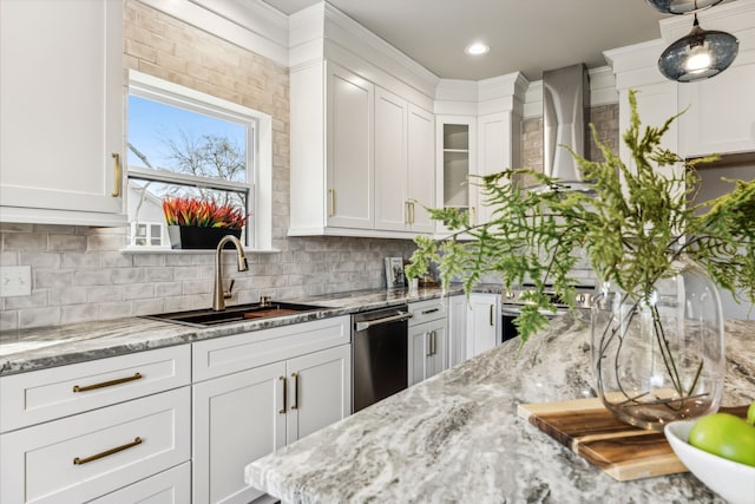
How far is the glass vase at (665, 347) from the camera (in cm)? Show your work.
Edge pixels: (679, 262), (679, 420)
True size ≈ 25.2 cm
Size in pixels = 420 - 262 = 158 px
Focal length ≈ 460 px
Depth = focal length * true size / size in pixels = 460 * 25.2 / 158 = 73.4 cm
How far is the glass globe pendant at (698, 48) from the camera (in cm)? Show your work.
Edge pixels: (720, 30), (676, 82)
True size ≈ 25.5 cm
Size in pixels = sqrt((720 - 676)^2 + (82 - 30)^2) = 68 px
Depth = focal length * true size / size in pixels = 460 * 25.5 / 68 = 172.5 cm
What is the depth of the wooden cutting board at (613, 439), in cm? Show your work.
Edge pixels: (530, 403), (671, 474)
True size ≈ 25.3 cm
Size in pixels = sqrt((671 - 530)^2 + (474 - 403)^2) = 158 px
Depth = focal length * true size / size in pixels = 460 * 25.3 / 158 = 73.7 cm
